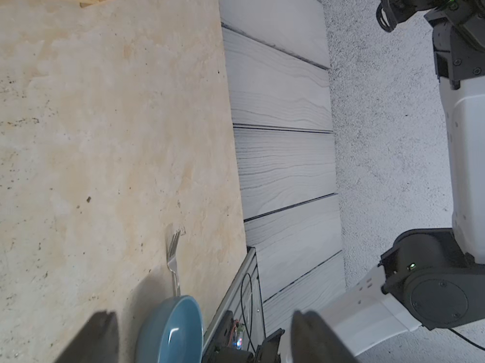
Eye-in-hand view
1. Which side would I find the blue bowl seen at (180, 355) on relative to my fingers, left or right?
left
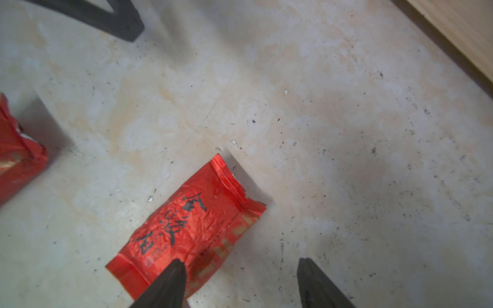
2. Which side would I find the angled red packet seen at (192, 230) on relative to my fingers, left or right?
left
